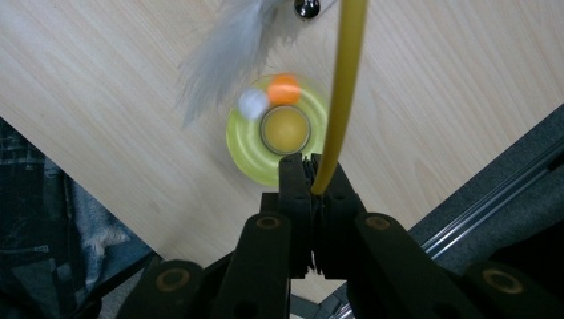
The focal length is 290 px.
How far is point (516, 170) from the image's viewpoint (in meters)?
1.067

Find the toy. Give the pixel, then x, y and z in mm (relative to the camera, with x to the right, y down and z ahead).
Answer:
(276, 129), at (-4, -21, 208)

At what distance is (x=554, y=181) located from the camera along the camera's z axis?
1093 millimetres

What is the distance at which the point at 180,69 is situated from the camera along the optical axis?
9.70 inches

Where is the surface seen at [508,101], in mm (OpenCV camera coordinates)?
(230, -58, 290)

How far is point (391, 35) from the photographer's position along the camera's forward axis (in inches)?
10.33

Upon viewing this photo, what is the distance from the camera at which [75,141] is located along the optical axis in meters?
0.248

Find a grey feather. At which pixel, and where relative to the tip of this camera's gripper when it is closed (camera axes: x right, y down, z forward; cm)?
(228, 55), offset (-5.4, -9.6, 13.4)

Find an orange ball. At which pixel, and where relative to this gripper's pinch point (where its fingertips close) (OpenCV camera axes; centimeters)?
(286,89), offset (-0.5, -5.6, 9.2)

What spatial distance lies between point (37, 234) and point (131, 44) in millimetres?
186

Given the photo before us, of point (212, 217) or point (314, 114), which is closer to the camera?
point (314, 114)

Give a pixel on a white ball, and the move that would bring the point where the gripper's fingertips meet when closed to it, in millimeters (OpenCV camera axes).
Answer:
(254,101), offset (-28, -47, 92)

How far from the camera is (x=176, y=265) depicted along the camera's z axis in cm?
6.0

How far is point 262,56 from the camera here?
0.252 m

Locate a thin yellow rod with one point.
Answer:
[342,93]

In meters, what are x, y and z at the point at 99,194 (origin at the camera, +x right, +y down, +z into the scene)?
(-0.166, 0.032, 0.261)

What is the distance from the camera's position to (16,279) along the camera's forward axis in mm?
251

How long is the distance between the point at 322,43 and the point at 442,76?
4.80 inches

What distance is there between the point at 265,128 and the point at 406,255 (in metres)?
0.159

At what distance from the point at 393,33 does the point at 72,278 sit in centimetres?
37.1

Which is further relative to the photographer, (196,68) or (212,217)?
(212,217)
